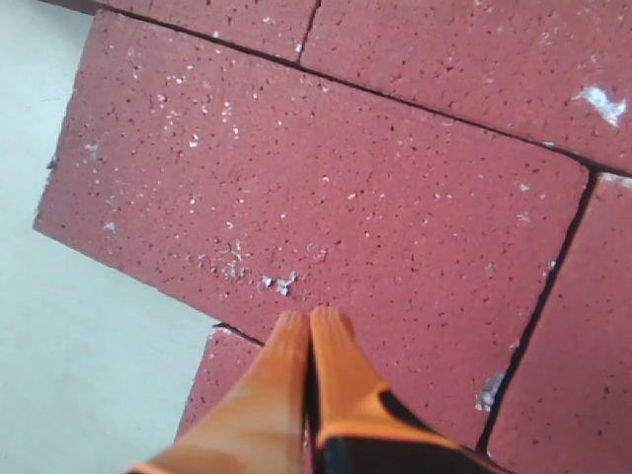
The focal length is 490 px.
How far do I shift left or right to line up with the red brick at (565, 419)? Something like 0.093 metres right.
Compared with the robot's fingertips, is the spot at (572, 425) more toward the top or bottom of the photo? The spot at (572, 425) is closer to the bottom edge than the robot's fingertips.
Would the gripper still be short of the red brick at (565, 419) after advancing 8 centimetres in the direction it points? No.
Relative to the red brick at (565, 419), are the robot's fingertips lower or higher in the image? In the image, the robot's fingertips appear higher than the red brick at (565, 419).
